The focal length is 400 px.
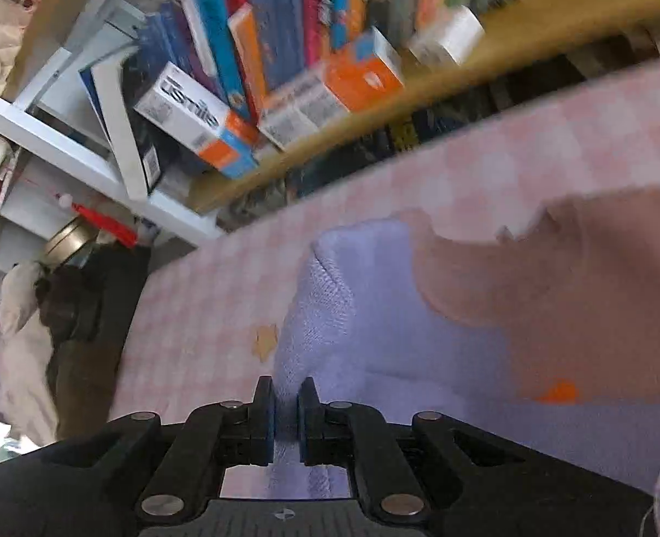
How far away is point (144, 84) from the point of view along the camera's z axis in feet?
1.210

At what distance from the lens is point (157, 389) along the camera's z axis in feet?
1.482

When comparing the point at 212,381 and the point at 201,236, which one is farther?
the point at 201,236

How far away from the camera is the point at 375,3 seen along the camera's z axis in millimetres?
309

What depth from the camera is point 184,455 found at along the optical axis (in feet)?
0.218

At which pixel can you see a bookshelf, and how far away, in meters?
(295,7), 0.310 meters

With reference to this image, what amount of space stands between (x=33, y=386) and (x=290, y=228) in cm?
56.6

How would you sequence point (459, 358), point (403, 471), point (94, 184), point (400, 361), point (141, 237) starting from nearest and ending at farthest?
point (403, 471), point (459, 358), point (400, 361), point (94, 184), point (141, 237)

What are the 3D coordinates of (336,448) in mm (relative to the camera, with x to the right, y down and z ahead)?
(2, 41, 88)

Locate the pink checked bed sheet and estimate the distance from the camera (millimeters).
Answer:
(459,170), 297 millimeters

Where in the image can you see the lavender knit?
(349, 318)

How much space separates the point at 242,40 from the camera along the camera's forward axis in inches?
13.34

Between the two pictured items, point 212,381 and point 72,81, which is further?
point 72,81

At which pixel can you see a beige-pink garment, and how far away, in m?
(595, 274), 0.188 m

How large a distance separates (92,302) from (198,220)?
0.266 meters

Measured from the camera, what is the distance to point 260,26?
33.4cm

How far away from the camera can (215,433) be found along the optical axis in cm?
7.7

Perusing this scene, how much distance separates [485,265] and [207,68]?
12.91 inches

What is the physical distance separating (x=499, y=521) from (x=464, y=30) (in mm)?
322

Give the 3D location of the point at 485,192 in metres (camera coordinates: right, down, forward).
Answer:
(0.111, -0.054, 0.272)

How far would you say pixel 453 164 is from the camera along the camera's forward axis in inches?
11.98
